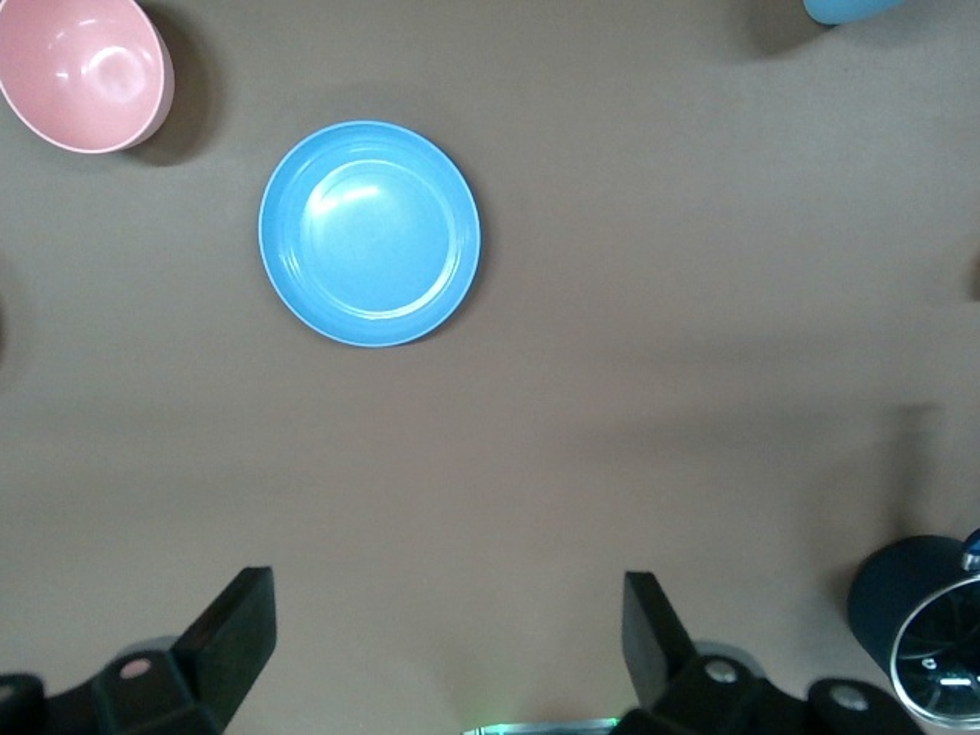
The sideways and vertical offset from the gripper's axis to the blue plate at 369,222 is 10 cm left and 15 cm up.
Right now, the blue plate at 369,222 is 44 cm from the gripper tips.
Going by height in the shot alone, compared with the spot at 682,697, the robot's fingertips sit higher.
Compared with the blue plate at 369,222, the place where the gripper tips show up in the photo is lower.
